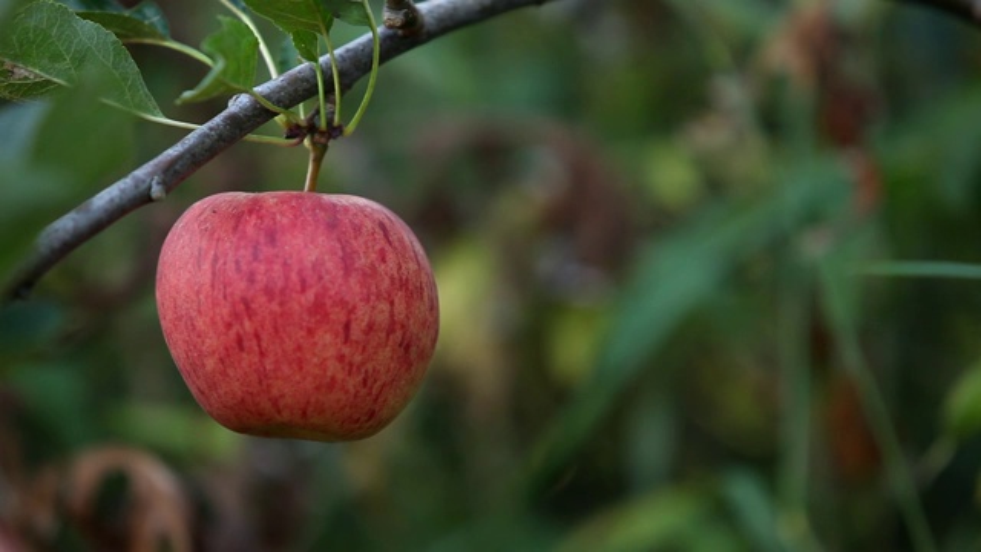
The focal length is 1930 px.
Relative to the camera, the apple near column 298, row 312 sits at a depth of 0.516 m.
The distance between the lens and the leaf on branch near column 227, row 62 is 0.458 m.
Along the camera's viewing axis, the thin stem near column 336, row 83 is 0.517 m out.
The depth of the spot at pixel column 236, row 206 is 0.531 m.
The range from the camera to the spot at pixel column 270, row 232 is 0.519 m.
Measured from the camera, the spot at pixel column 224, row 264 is 0.520 m away.
